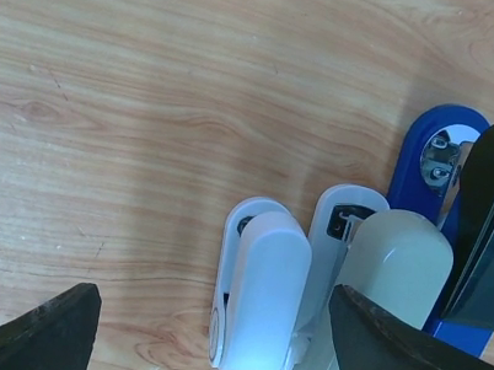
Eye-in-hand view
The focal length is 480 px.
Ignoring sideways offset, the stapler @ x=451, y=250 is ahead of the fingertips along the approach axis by 8 mm.
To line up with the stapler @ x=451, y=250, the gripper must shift right.
